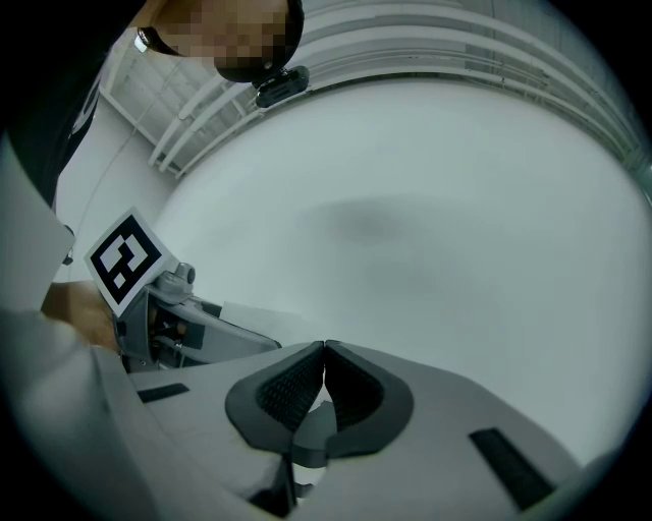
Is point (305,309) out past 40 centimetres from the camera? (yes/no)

No.

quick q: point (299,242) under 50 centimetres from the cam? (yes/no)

Yes.

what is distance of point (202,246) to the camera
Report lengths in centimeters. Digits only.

41.4

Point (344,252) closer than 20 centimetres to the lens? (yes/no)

No.

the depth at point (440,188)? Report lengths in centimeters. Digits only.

22.6

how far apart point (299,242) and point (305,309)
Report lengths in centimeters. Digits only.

12.1

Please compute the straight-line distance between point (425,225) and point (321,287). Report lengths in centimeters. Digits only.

19.2

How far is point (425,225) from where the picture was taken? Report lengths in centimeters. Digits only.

21.5

